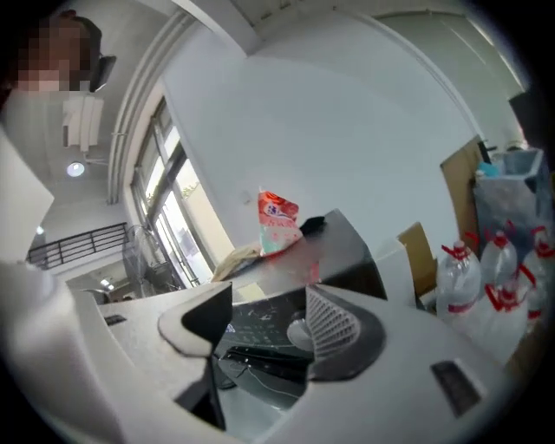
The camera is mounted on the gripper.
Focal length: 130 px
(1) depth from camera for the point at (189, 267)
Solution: 89.9 inches.
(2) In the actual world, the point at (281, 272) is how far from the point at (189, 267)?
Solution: 108.1 inches.
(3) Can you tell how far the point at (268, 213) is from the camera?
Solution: 18.4 inches.
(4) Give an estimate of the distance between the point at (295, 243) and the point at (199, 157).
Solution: 51.7 inches.
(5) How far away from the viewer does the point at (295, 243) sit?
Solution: 15.9 inches.
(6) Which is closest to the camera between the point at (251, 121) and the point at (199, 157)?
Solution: The point at (251, 121).
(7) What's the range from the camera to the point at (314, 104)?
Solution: 26.7 inches.
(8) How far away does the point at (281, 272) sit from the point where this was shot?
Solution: 8.9 inches.
